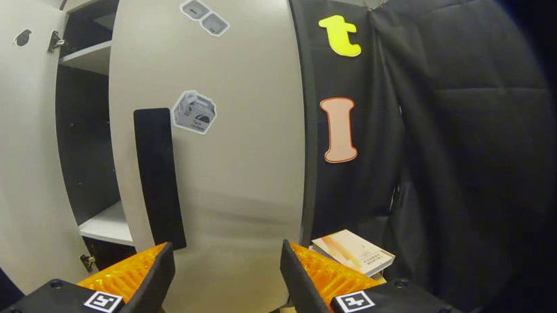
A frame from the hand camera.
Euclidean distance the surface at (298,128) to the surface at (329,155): 60.1 cm.
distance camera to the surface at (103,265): 36.8 cm.
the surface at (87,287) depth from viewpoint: 5.3 cm.
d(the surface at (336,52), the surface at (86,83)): 96.0 cm.
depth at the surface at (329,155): 86.9 cm.
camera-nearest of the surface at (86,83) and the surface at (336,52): The surface at (86,83).
